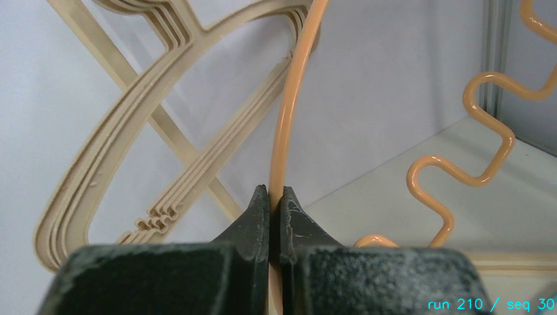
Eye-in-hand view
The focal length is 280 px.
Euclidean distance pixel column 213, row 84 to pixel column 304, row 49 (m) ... 0.360
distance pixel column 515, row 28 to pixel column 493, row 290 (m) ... 0.473
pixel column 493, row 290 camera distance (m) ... 0.411
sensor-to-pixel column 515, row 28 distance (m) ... 0.527
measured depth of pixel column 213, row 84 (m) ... 0.457
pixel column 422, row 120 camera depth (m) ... 0.639
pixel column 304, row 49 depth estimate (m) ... 0.126
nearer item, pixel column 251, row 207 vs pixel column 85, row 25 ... pixel column 251, row 207
